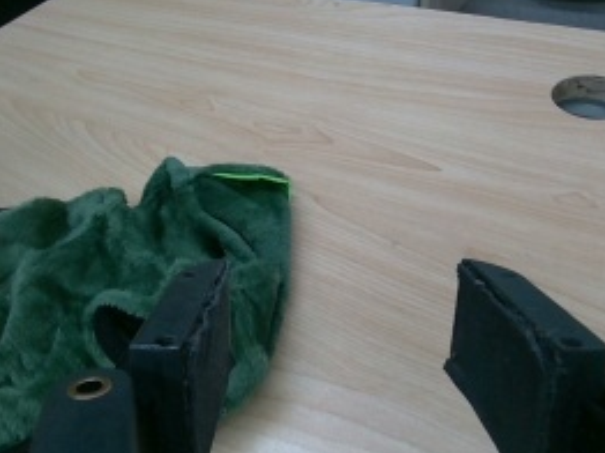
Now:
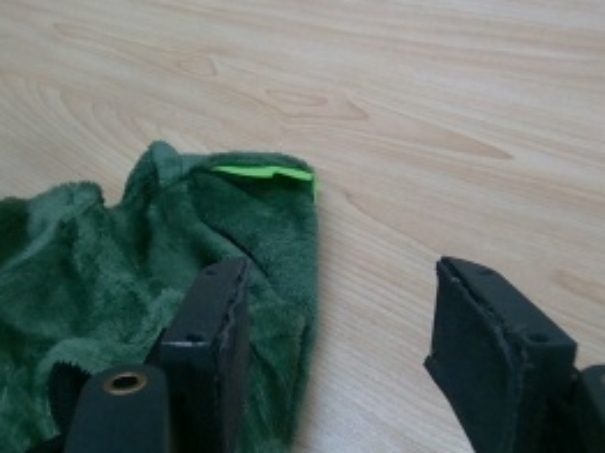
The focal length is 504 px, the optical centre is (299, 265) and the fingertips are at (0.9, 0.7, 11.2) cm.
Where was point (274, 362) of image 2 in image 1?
[257, 300]
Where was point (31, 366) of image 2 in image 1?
[77, 312]
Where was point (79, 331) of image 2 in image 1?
[114, 287]
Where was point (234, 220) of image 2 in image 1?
[229, 210]
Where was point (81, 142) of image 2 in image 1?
[104, 161]
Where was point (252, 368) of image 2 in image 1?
[242, 301]
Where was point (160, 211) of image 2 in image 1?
[170, 210]
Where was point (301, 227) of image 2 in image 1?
[279, 216]
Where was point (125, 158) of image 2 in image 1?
[140, 173]
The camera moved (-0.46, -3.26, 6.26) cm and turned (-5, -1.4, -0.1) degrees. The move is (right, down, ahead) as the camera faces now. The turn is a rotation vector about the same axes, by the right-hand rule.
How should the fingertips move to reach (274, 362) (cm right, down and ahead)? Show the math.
In image 1: (257, 300)
Lens distortion: small
With the camera's turn undone = (257, 300) rotated by (5, 1.4, 0.1) degrees = (269, 256)
Parallax in y = 256 − 362 = -106 px
Pixels from centre = 256 − 265 = -9 px
Depth = (focal length × move down − pixels from centre × move ahead) / parallax = (504 × (-3.26) − (-9) × 6.26) / (-106) = (-1643.04 − (-56.34)) / (-106) = -1586.7 / (-106) = 15.0 cm
Right of the camera = (x − centre x) × depth / focal length = (274 − 299) × 15.0 / 504 = -0.7 cm
Down from the camera = (y − centre y) × depth / focal length = (362 − 265) × 15.0 / 504 = 2.9 cm
From the fingertips = (right, down, depth) − fingertips = (-0.7, 2.9, 15.0) − (0.9, 0.7, 11.2) = (-1.6, 2.2, 3.8) cm
If I closed now, would that point be between the fingertips? no
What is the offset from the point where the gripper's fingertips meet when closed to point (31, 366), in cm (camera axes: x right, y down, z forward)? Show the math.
In image 1: (77, 312)
Lens distortion: small
With the camera's turn undone = (77, 312) rotated by (5, 1.4, 0.1) degrees = (92, 267)
Parallax in y = 267 − 366 = -99 px
Pixels from centre = 267 − 265 = 2 px
Depth = (focal length × move down − pixels from centre × move ahead) / parallax = (504 × (-3.26) − 2 × 6.26) / (-99) = (-1643.04 − 12.52) / (-99) = -1655.56 / (-99) = 16.7 cm
Right of the camera = (x − centre x) × depth / focal length = (31 − 299) × 16.7 / 504 = -8.9 cm
Down from the camera = (y − centre y) × depth / focal length = (366 − 265) × 16.7 / 504 = 3.3 cm
From the fingertips = (right, down, depth) − fingertips = (-8.9, 3.3, 16.7) − (0.9, 0.7, 11.2) = (-9.8, 2.6, 5.5) cm
If I closed now, would that point be between the fingertips? no
